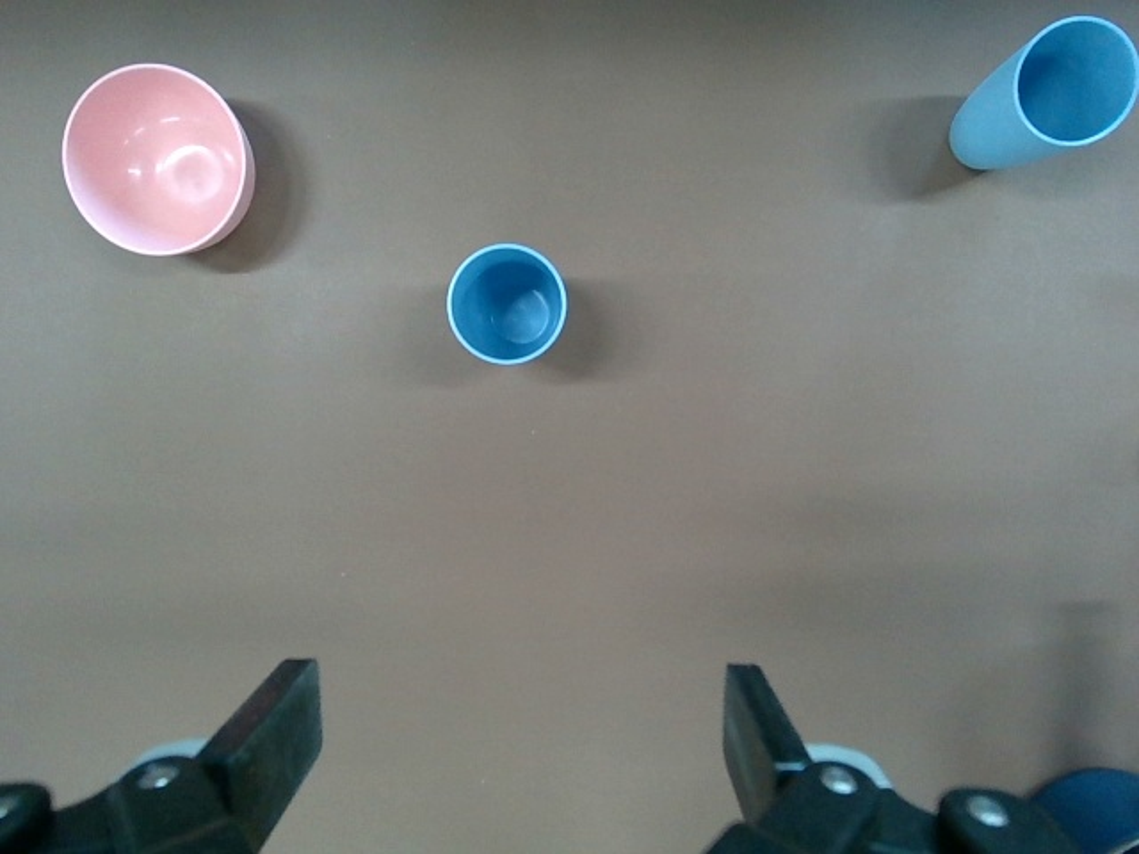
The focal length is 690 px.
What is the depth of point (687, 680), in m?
0.589
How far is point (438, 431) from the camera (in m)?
0.570
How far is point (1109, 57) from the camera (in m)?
0.452
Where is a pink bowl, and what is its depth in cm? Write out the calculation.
Location: (157, 161)
Opposite edges: (159, 64), (159, 255)
Apparent size = 255 - 64 = 191 px
True size ~ 13.5 cm
Depth = focal length * true size / apparent size = 690 * 13.5 / 191 = 48.8 cm
